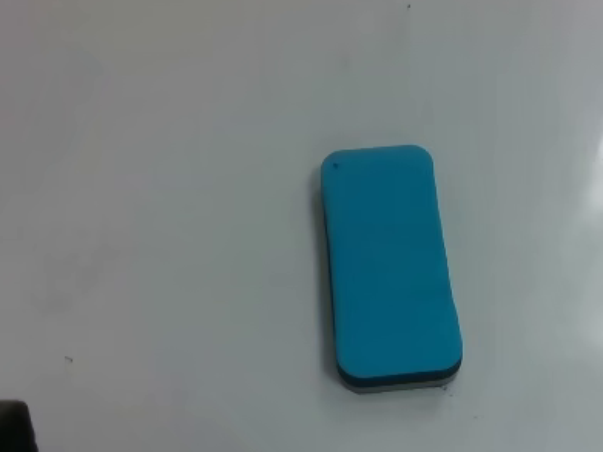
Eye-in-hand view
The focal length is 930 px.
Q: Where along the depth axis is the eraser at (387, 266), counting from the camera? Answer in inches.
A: Around 16.9 in
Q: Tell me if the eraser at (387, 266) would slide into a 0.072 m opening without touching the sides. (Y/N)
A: Y
